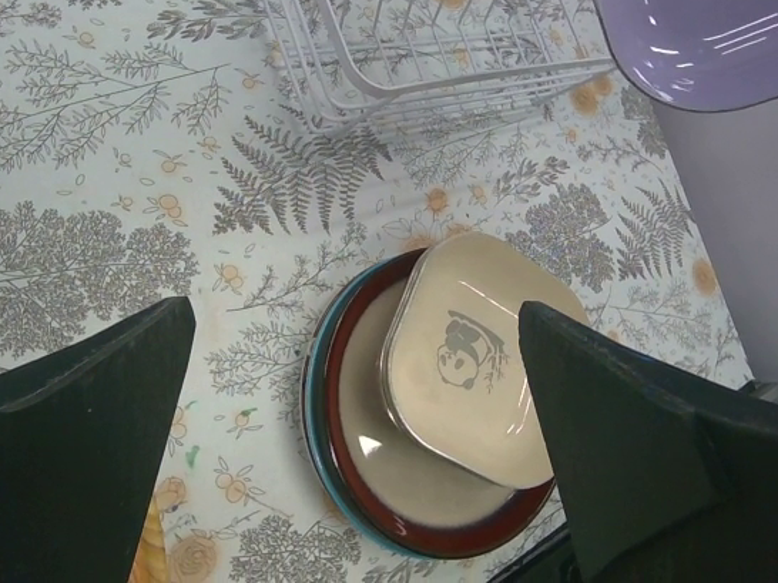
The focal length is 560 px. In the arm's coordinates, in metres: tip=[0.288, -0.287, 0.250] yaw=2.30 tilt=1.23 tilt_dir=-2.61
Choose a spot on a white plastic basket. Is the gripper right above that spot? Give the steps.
White plastic basket: at (413, 9)
Going straight down, the gripper lands at: (176, 372)
Gap right in the image ≈ 0.167 m
Gap up in the image ≈ 0.320 m
Image right, in the arm's axes = (cos(yaw), sin(yaw)) = (cos(2.30), sin(2.30)) = (-0.666, 0.746)
Image up, in the arm's axes = (-sin(yaw), cos(yaw)) = (-0.746, -0.666)
Move = gap right × image right + gap up × image up = 0.167 × (-0.666, 0.746) + 0.320 × (-0.746, -0.666) = (-0.350, -0.089) m
Target = tip + move = (0.288, -0.287) + (-0.350, -0.089) = (-0.062, -0.376) m
Distance to move = √((-0.350)² + (-0.089)²) = 0.361 m
Lined up (within 0.02 m)? 0.361 ≥ 0.02, so no
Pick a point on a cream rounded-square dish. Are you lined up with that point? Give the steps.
Cream rounded-square dish: at (458, 394)
Going straight down, the gripper lands at: (176, 372)
Gap right in the image ≈ 0.174 m
Gap up in the image ≈ -0.009 m
Image right, in the arm's axes = (cos(yaw), sin(yaw)) = (cos(2.30), sin(2.30)) = (-0.666, 0.746)
Image up, in the arm's axes = (-sin(yaw), cos(yaw)) = (-0.746, -0.666)
Move = gap right × image right + gap up × image up = 0.174 × (-0.666, 0.746) + (-0.009) × (-0.746, -0.666) = (-0.109, 0.136) m
Target = tip + move = (0.288, -0.287) + (-0.109, 0.136) = (0.179, -0.151) m
Distance to move = √((-0.109)² + 0.136²) = 0.174 m
Lined up (within 0.02 m)? 0.174 ≥ 0.02, so no
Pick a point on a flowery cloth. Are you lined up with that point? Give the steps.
Flowery cloth: at (111, 163)
Going straight down, the gripper lands at: (176, 372)
Gap right in the image ≈ -0.054 m
Gap up in the image ≈ 0.124 m
Image right, in the arm's axes = (cos(yaw), sin(yaw)) = (cos(2.30), sin(2.30)) = (-0.666, 0.746)
Image up, in the arm's axes = (-sin(yaw), cos(yaw)) = (-0.746, -0.666)
Move = gap right × image right + gap up × image up = -0.054 × (-0.666, 0.746) + 0.124 × (-0.746, -0.666) = (-0.057, -0.123) m
Target = tip + move = (0.288, -0.287) + (-0.057, -0.123) = (0.231, -0.410) m
Distance to move = √((-0.057)² + (-0.123)²) = 0.136 m
Lined up (within 0.02 m)? 0.136 ≥ 0.02, so no
